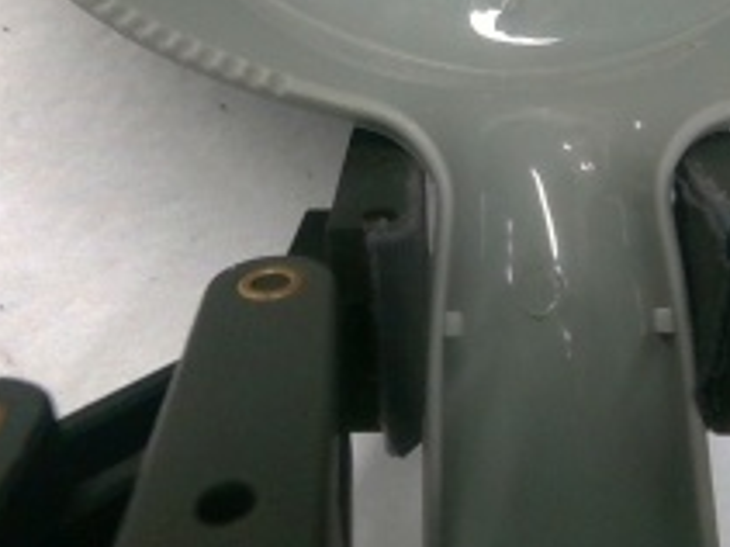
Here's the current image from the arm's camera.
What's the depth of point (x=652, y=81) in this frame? About 10.0 cm from the camera.
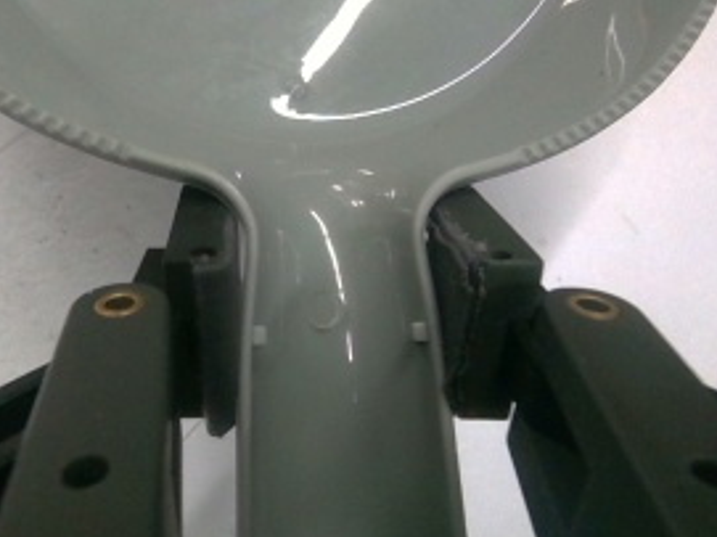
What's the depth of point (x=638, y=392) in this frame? About 6.4 cm from the camera.
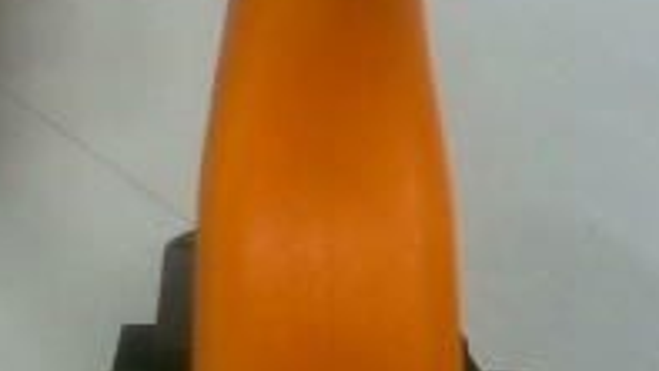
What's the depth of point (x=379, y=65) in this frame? About 7.8 cm from the camera.
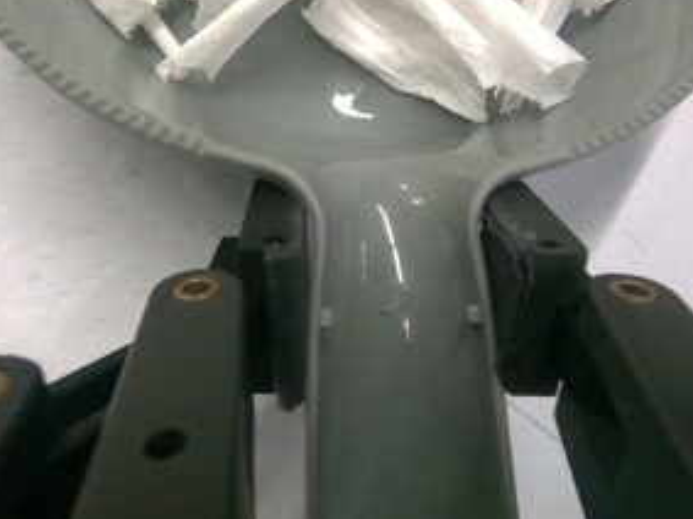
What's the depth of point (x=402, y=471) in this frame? About 7.4 cm from the camera.
